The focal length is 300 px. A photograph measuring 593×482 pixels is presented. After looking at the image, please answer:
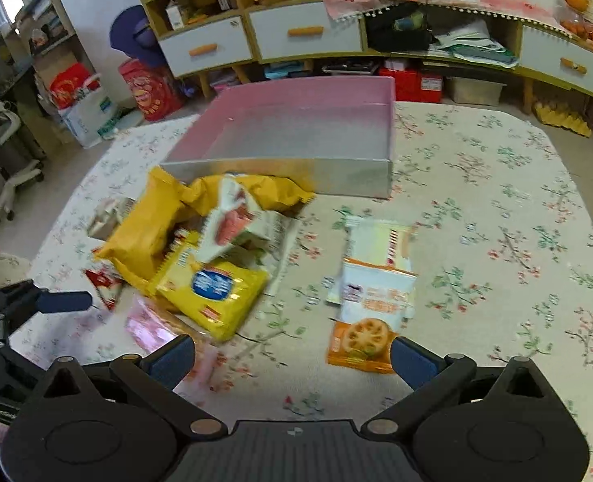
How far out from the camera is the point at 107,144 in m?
1.36

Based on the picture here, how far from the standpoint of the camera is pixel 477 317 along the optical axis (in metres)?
0.19

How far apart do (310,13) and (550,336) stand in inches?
41.04

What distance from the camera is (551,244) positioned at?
211 millimetres

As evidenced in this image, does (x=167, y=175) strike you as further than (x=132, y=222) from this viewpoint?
Yes

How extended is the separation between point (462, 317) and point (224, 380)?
0.18 m

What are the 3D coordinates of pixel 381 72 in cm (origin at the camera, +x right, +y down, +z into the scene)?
(29.7, -60.1, 92.0)

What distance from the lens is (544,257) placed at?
0.21 metres

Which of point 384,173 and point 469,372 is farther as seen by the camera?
point 384,173

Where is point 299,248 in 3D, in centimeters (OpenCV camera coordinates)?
(0.2, 0.6, 26.2)

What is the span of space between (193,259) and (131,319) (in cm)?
8.0

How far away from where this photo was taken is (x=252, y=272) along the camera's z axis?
0.23 meters

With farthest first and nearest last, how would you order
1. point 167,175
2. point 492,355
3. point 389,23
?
point 389,23
point 167,175
point 492,355

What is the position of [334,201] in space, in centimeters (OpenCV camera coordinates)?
(3.6, -3.8, 28.8)

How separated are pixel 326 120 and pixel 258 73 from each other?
891 millimetres

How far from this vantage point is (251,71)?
107.3cm

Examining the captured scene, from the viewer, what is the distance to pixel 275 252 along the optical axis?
0.23m

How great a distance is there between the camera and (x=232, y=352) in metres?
0.21

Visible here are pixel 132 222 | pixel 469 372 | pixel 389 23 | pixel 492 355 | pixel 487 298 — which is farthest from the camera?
pixel 389 23

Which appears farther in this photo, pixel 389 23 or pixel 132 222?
pixel 389 23

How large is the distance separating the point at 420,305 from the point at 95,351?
0.30 meters

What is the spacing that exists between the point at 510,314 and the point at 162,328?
0.27 metres

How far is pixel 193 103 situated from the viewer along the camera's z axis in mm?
1288
